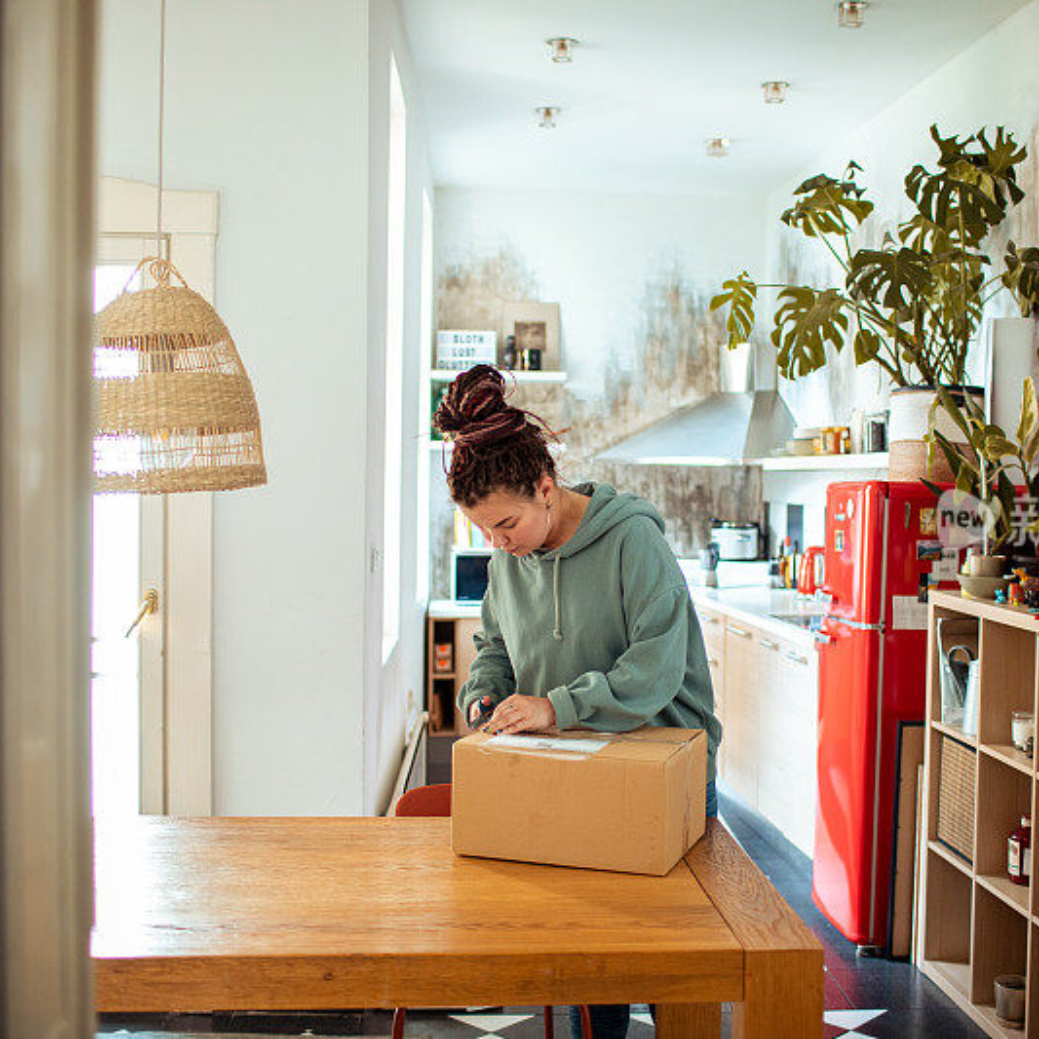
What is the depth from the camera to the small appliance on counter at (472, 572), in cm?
636.7
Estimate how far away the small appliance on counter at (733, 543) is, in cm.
648.8
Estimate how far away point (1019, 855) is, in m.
3.06
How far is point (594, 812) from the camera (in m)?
1.76
